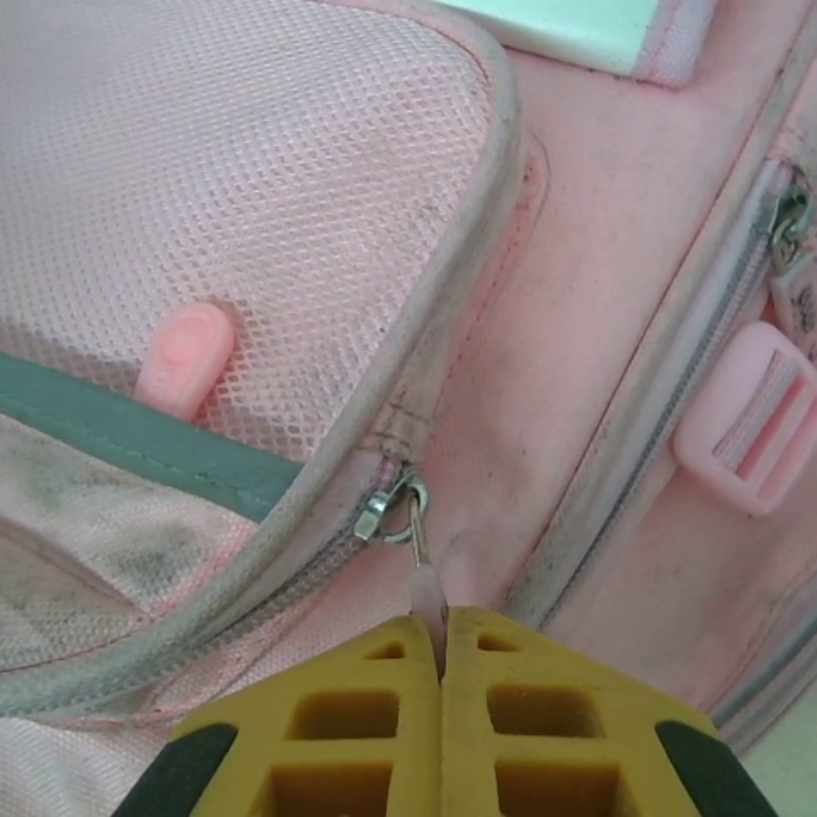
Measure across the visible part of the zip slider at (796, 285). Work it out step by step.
Physical span ≈ 3.0 cm
Endpoints: (787, 189), (804, 353)
Span in the image = √((804 − 787)² + (353 − 189)²) = 165 px
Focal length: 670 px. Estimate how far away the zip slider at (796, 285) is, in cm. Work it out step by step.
Depth = focal length × physical span ÷ span in the image = 670 × 3.0 ÷ 165 = 12.2 cm
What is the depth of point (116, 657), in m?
0.084
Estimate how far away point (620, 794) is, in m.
0.058
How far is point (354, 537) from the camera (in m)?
0.093
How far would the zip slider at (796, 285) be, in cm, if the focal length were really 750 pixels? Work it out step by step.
Depth = focal length × physical span ÷ span in the image = 750 × 3.0 ÷ 165 = 13.6 cm
